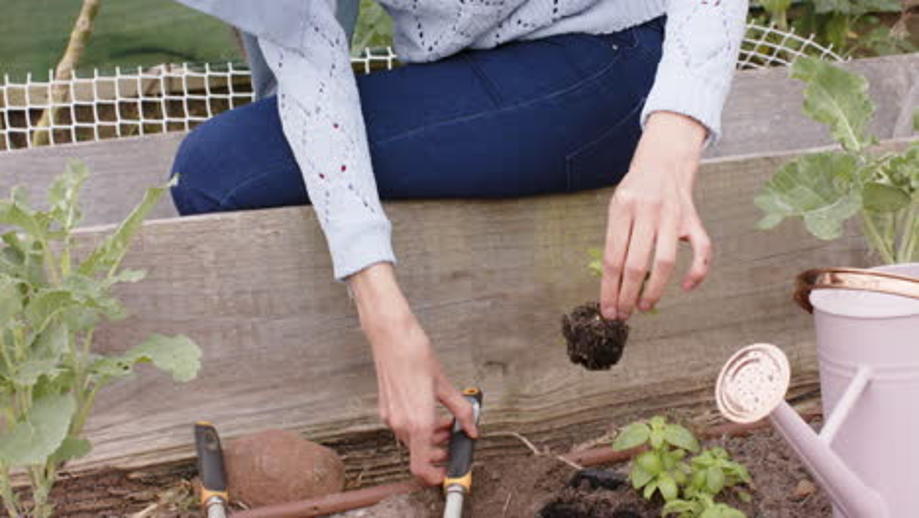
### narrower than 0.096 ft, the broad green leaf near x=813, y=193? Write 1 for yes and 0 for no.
0

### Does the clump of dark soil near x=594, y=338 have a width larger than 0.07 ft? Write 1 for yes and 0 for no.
1

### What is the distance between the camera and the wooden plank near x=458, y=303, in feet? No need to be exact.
6

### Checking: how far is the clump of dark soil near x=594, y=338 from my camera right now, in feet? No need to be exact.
5

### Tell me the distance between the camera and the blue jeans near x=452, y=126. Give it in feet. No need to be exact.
6

